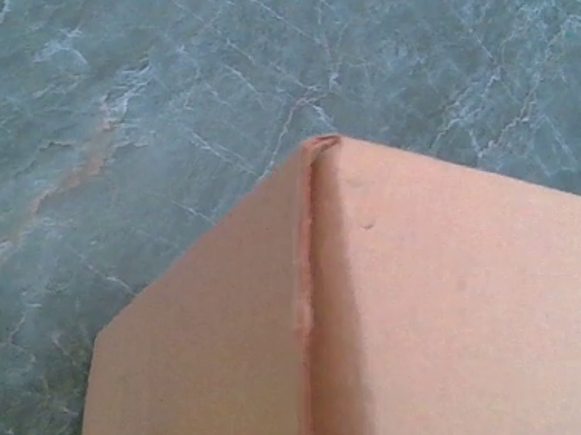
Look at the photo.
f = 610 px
The paper box at (507,323) is at a depth of 6.1 cm.
From the look of it, point (82,128) is 15.2 cm from the camera.
Straight-line distance, point (405,242) to the paper box at (507,323): 1.3 cm.
Between point (405,242) and point (110,352), the one lying at greater depth is point (110,352).
Measured point to point, point (574,346) and point (82,128) are 12.6 cm apart.
Point (238,142) and point (320,225) are 11.6 cm apart.
The distance from the camera to point (359,17) minus the distance to point (320,225) comes out to 14.2 cm.
Point (110,352) and point (359,17) are 13.6 cm apart.
